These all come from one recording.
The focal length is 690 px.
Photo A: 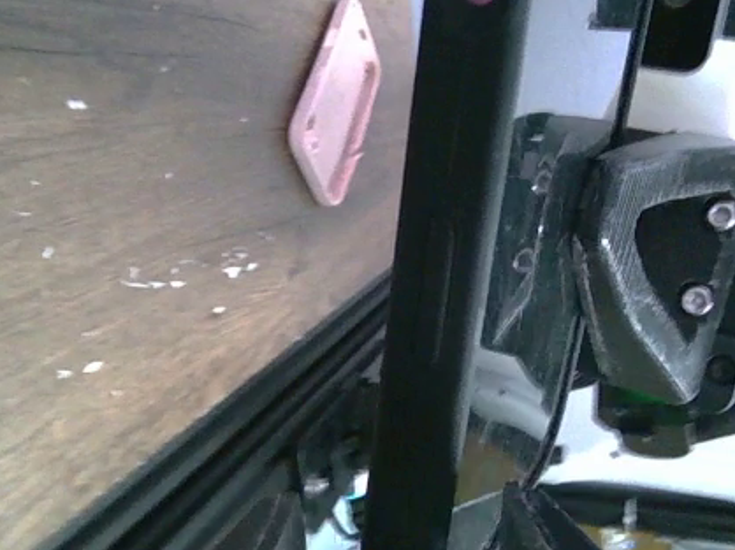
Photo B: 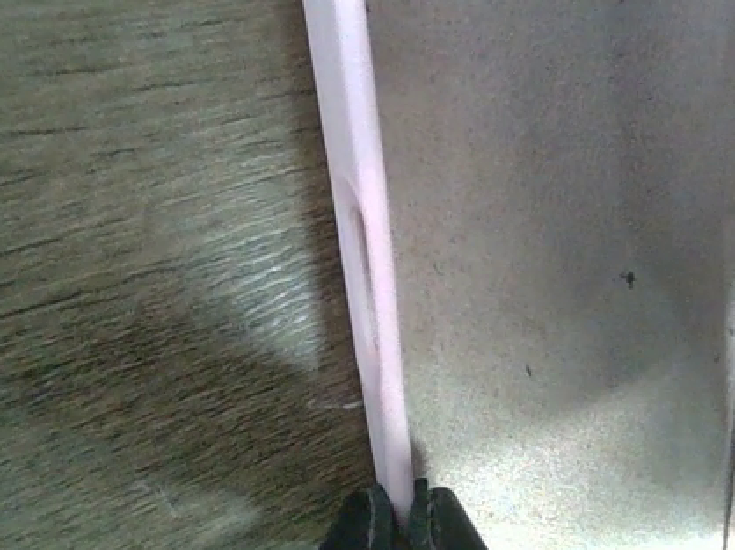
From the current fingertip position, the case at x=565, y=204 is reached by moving 2.4 cm to the right, 3.9 cm up and 2.5 cm forward.
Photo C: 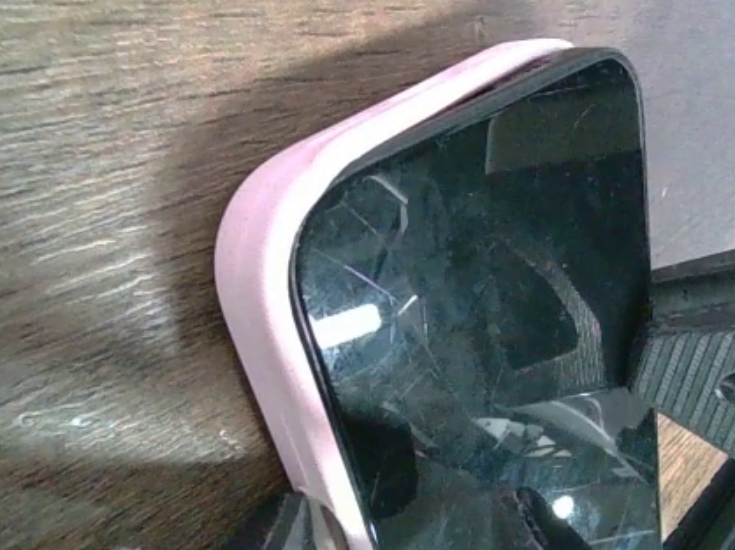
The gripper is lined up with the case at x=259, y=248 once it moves 1.5 cm to the left and 4.4 cm up.
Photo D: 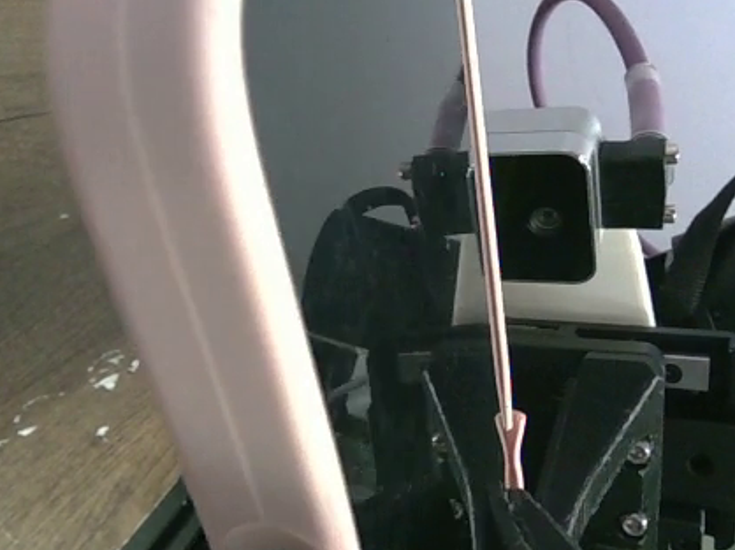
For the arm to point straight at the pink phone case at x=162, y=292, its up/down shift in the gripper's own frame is 5.2 cm up.
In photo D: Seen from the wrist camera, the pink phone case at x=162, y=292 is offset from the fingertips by 1.6 cm to the left.
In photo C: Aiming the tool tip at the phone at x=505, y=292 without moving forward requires 1.5 cm to the right and 2.8 cm up.
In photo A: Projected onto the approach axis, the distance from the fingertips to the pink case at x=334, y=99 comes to 43.1 cm.
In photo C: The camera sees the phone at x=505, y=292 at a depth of 9.8 cm.
